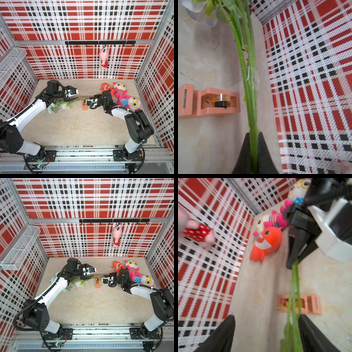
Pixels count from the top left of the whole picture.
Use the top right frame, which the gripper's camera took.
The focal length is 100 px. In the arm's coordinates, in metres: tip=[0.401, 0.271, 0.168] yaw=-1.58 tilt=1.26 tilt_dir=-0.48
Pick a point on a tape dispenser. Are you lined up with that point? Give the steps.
Tape dispenser: pixel (203, 103)
Spot straight below the gripper: (182, 143)
Offset right in the picture ≈ 0.002 m
Offset up in the picture ≈ 0.063 m
Picture right, in the arm's axes = (cos(yaw), sin(yaw)) = (cos(-1.58), sin(-1.58)) = (-0.009, -1.000)
Picture up, in the arm's axes = (-sin(yaw), cos(yaw)) = (1.000, -0.009)
Move = offset right · picture right + offset up · picture up = 0.002 · (-0.009, -1.000) + 0.063 · (1.000, -0.009) = (0.063, -0.003) m
Goal = tip + move = (0.401, 0.271) + (0.063, -0.003) = (0.464, 0.268) m
Distance to move = √(0.063² + (-0.003)²) = 0.063 m
Lined up (within 0.02 m)? 0.063 ≥ 0.02, so no
